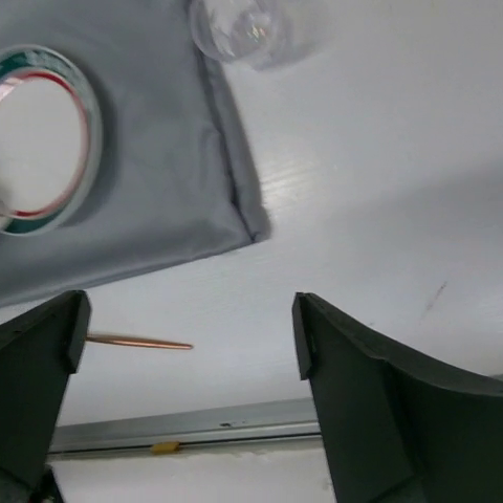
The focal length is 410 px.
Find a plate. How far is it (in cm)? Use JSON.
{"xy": [29, 135], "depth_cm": 45.9}
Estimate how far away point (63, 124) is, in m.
0.437
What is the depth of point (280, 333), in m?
0.389
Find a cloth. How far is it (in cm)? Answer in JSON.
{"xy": [173, 199], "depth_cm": 40.1}
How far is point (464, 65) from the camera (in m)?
0.295
